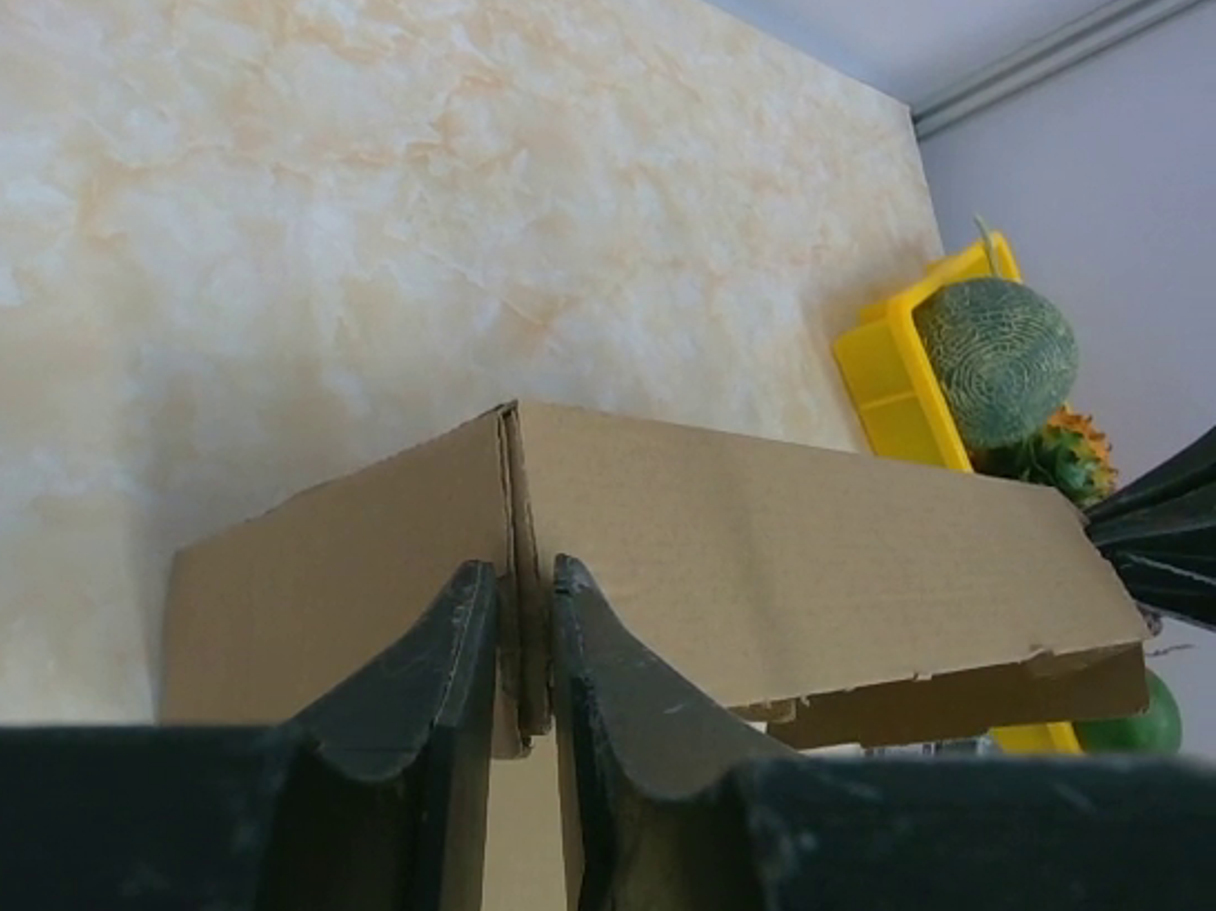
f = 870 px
- the move from the box @ 868,601 to the green melon @ 1001,347 in camera left/right, up/down, forward/back?
(A) right: 23.1 cm; down: 11.2 cm; forward: 35.2 cm
(B) right: 23.1 cm; up: 11.2 cm; forward: 35.2 cm
(C) left: 23.1 cm; up: 11.2 cm; forward: 35.2 cm
(D) left: 23.1 cm; down: 11.2 cm; forward: 35.2 cm
- (B) right: 23.1 cm; up: 11.2 cm; forward: 35.2 cm
- Does the green melon have a width below 4 cm?
(A) No
(B) Yes
- (A) No
